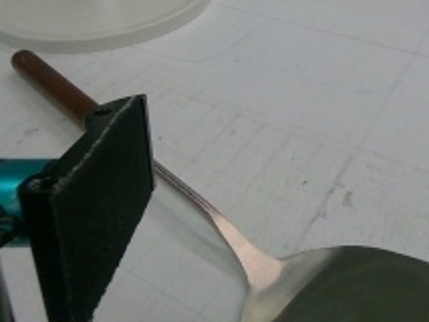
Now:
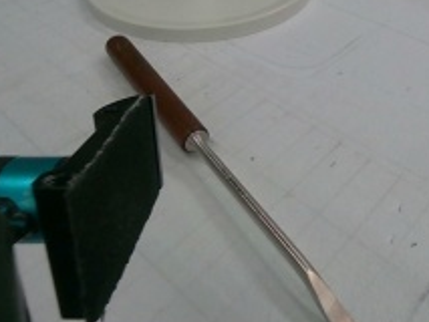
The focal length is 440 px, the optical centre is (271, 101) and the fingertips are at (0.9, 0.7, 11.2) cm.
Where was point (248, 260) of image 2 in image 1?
[160, 217]
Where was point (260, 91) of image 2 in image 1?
[165, 83]
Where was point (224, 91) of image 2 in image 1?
[131, 87]
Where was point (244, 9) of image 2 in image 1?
[146, 16]
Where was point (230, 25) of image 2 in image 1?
[133, 31]
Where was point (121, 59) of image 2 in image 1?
[28, 70]
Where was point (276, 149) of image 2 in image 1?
[182, 128]
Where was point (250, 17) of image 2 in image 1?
[152, 22]
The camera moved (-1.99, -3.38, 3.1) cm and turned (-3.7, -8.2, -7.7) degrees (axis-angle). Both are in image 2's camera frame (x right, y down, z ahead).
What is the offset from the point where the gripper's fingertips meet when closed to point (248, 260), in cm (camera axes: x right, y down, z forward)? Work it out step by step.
Same point in image 1: (160, 217)
Lens distortion: small
With the camera's turn undone = (160, 217) rotated by (3.7, 8.2, 7.7) degrees = (214, 173)
Disparity in y = 173 - 260 = -87 px
Pixels from centre = 173 - 101 = 72 px
Depth = (focal length · move down - pixels from centre · move ahead) / disparity = (440 · (-3.38) - 72 · 3.1) / (-87) = (-1487.2 - 223.2) / (-87) = -1710.4 / (-87) = 19.7 cm
Right of the camera = (x - centre x) · depth / focal length = (248 - 271) · 19.7 / 440 = -1.0 cm
Down from the camera = (y - centre y) · depth / focal length = (260 - 101) · 19.7 / 440 = 7.1 cm
Offset = (right, down, depth) - fingertips = (-1.0, 7.1, 19.7) - (0.9, 0.7, 11.2) = (-1.9, 6.4, 8.5) cm
Would closing now pinch that exact spot? no
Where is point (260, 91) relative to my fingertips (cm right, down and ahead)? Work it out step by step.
Same point in image 1: (165, 83)
Lens distortion: small
With the camera's turn undone = (165, 83) rotated by (3.7, 8.2, 7.7) degrees = (234, 46)
Disparity in y = 46 - 91 = -45 px
Pixels from centre = 46 - 101 = -55 px
Depth = (focal length · move down - pixels from centre · move ahead) / disparity = (440 · (-3.38) - (-55) · 3.1) / (-45) = (-1487.2 - (-170.5)) / (-45) = -1316.7 / (-45) = 29.3 cm
Right of the camera = (x - centre x) · depth / focal length = (260 - 271) · 29.3 / 440 = -0.7 cm
Down from the camera = (y - centre y) · depth / focal length = (91 - 101) · 29.3 / 440 = -0.7 cm
Offset = (right, down, depth) - fingertips = (-0.7, -0.7, 29.3) - (0.9, 0.7, 11.2) = (-1.6, -1.4, 18.1) cm
Would closing now pinch that exact spot? no
